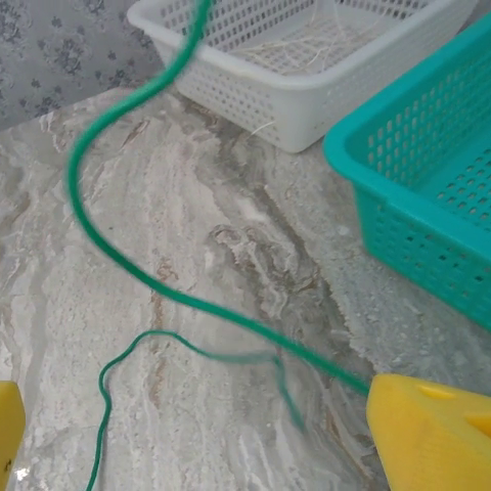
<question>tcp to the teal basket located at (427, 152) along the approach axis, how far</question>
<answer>10.2 in</answer>
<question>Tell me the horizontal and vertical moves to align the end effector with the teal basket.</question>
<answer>right by 7.7 in / up by 0.1 in</answer>
